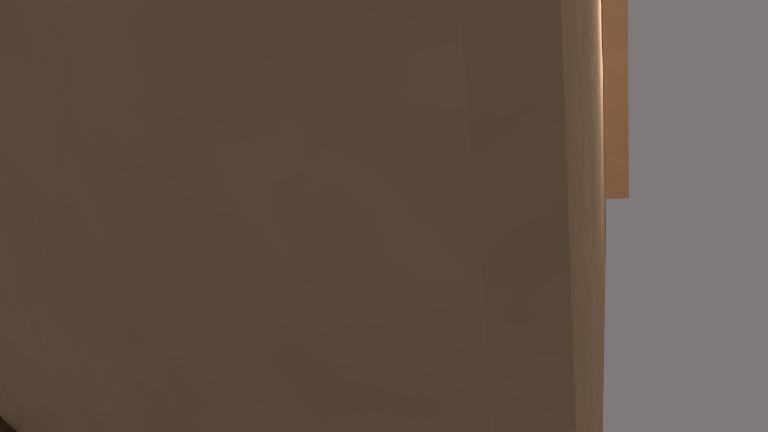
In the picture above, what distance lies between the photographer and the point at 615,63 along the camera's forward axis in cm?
491.7

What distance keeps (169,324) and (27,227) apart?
2.247 ft

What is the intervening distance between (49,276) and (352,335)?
105.7cm

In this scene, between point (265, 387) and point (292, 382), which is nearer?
point (292, 382)

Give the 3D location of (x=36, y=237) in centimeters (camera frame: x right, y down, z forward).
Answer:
(-96.4, 6.0, 101.5)

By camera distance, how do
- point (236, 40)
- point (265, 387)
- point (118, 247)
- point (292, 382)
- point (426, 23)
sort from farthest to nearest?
point (118, 247) → point (265, 387) → point (292, 382) → point (236, 40) → point (426, 23)

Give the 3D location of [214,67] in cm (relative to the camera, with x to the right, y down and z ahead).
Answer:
(-23.1, -20.3, 50.0)

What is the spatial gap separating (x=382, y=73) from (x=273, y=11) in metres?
0.167

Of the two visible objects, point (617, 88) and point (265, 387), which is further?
point (617, 88)

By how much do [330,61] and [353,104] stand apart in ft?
0.179

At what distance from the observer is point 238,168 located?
51.9 centimetres

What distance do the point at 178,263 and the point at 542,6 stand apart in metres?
0.667

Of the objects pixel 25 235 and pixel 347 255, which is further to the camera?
pixel 25 235

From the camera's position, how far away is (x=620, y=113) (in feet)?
16.428

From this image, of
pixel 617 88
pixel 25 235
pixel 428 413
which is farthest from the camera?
pixel 617 88

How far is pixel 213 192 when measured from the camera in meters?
0.561

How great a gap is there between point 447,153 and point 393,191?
7.4 centimetres

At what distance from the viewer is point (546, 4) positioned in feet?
0.948

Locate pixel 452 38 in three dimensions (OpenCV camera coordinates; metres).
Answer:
(0.062, -0.161, 0.331)

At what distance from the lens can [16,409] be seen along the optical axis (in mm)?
1644

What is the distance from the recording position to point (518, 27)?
302mm

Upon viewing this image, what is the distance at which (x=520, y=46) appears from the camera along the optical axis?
305 millimetres

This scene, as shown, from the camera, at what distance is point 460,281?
0.380 m
